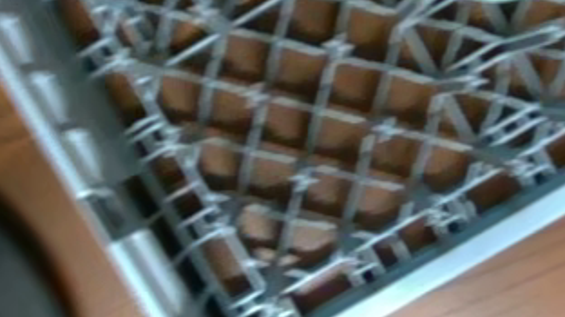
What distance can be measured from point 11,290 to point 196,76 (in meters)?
0.205

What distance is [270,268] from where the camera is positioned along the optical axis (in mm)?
411

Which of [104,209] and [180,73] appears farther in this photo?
[180,73]

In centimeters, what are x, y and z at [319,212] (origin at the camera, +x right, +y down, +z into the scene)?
(2.6, 3.8, 41.0)

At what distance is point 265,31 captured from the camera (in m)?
0.398

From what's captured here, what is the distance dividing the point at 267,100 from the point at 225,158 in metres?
0.050

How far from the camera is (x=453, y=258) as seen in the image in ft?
1.270

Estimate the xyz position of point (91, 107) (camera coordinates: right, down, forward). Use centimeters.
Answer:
(-12.3, -3.3, 38.2)

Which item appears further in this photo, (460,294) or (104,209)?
(460,294)

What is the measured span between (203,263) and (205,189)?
0.052 metres

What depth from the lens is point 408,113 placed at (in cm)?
39.7

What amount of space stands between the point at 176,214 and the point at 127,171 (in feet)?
0.162

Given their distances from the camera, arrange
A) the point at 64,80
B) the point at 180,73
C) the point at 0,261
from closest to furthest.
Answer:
the point at 64,80
the point at 180,73
the point at 0,261

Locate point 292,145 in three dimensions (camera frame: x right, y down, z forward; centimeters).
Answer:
(0.7, -0.9, 40.7)

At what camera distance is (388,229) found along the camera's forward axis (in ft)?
1.312

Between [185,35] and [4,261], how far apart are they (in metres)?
0.208

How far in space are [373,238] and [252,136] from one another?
0.108m

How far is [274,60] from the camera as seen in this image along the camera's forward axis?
1.295 feet

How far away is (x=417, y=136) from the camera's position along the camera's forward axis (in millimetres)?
394

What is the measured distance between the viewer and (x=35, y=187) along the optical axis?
0.425 metres

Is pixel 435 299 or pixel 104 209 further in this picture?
pixel 435 299

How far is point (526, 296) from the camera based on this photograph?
0.413 metres

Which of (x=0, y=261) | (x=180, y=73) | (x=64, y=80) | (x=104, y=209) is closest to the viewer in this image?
(x=104, y=209)
